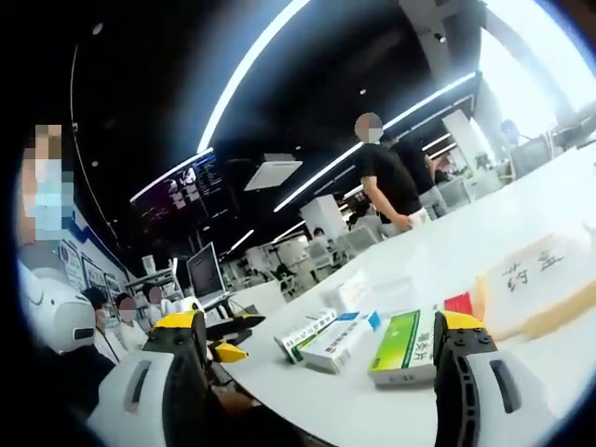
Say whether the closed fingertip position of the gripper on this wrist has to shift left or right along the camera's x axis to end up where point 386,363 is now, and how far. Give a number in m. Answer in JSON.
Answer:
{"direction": "right", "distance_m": 0.062}

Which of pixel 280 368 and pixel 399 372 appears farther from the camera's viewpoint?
pixel 280 368

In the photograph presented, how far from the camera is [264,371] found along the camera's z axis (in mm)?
292

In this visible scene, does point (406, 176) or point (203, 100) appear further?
point (203, 100)

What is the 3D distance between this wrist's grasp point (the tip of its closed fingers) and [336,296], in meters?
0.307

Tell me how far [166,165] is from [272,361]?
2.879 m

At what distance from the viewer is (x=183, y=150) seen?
204.0 cm

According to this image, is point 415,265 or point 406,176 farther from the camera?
point 406,176

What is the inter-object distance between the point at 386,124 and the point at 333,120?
4.363ft

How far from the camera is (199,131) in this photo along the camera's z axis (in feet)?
6.352

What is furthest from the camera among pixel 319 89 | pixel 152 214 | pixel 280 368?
pixel 319 89

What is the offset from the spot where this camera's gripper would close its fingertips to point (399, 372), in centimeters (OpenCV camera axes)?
(7.2, 9.1, 1.8)

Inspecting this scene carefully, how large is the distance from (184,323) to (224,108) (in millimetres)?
2140

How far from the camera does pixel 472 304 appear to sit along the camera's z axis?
0.576 ft

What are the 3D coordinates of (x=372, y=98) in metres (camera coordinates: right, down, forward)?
(0.994, -2.283, 2.883)

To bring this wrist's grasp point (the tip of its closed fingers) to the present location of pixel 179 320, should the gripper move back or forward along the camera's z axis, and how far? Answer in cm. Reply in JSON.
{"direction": "back", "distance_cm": 5.4}

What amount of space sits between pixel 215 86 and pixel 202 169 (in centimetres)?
144.3

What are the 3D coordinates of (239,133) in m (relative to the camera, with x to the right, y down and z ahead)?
(-1.131, -1.355, 2.499)

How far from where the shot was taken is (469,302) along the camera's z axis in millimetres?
185

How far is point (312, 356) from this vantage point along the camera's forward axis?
0.255m

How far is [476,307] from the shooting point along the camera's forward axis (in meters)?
0.160

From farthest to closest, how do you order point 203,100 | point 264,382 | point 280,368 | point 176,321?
1. point 203,100
2. point 280,368
3. point 264,382
4. point 176,321

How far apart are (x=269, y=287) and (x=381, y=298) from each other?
1.911m

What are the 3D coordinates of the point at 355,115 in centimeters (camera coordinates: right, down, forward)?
(70.9, -207.1, 321.1)

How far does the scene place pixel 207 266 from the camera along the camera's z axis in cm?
82.4

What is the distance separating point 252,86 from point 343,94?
146.8cm

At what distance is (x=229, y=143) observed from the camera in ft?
8.469
